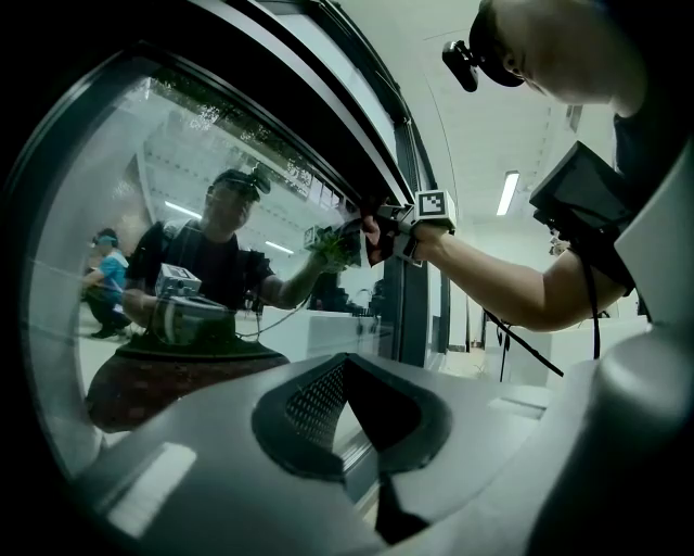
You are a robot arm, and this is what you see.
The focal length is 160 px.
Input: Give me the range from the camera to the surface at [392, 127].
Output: Roughly 73.3 centimeters from the viewpoint.
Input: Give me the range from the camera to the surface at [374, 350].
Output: Roughly 52.6 centimeters from the viewpoint.
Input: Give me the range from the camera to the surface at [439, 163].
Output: Roughly 184.4 centimeters from the viewpoint.
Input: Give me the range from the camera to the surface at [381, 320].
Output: Roughly 55.6 centimeters from the viewpoint.
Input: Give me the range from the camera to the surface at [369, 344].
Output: Roughly 50.4 centimeters from the viewpoint.
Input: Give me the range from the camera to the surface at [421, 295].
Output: Roughly 59.4 centimeters from the viewpoint.
